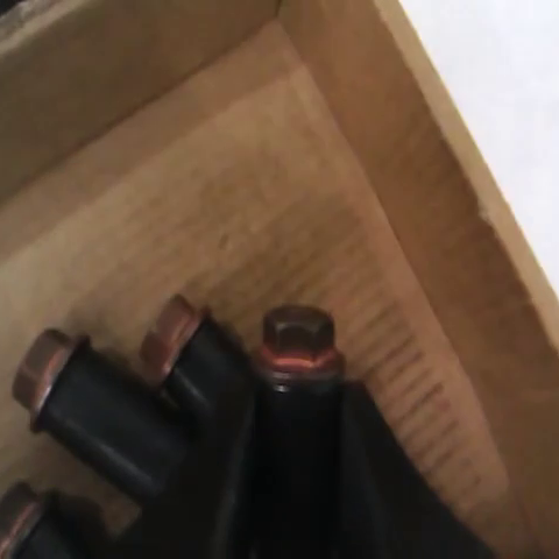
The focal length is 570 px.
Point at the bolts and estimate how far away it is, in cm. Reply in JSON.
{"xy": [298, 335], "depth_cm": 10.3}
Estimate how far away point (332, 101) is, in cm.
20.0
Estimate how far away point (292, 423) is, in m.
0.101
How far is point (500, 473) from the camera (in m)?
0.189
